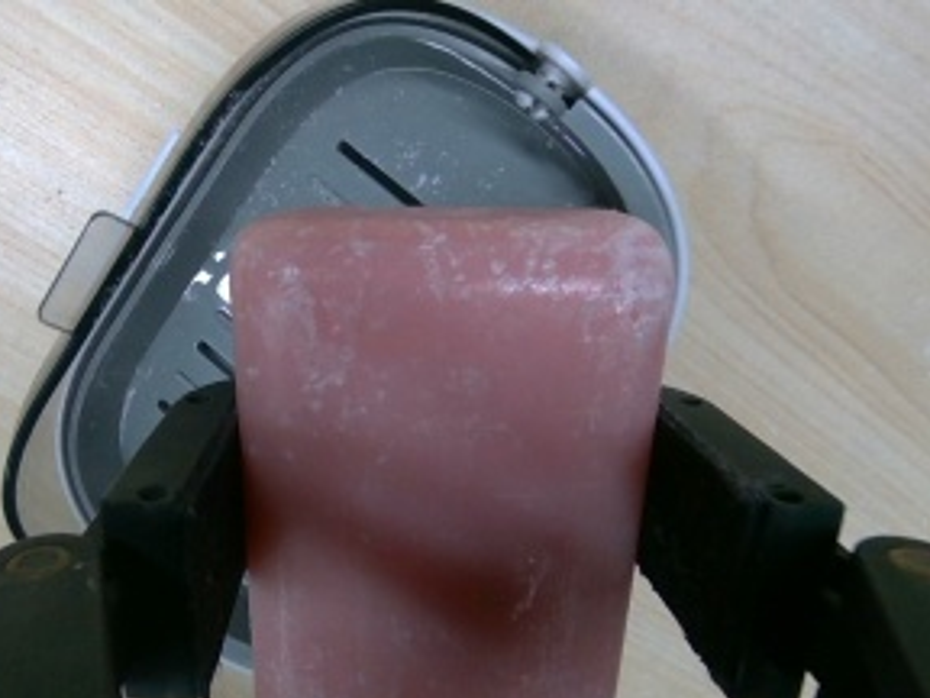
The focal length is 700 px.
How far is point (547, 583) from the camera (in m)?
0.09
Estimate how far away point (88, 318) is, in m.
0.14
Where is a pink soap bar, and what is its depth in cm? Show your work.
Position in the image: (450, 331)
Opposite edges: (247, 483), (644, 483)
Size in pixels = 644 − 247 = 397 px
Actual size ≈ 4.9 cm
Distance = focal length × actual size / size in pixels = 700 × 4.9 / 397 = 8.6 cm
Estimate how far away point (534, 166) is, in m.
0.13
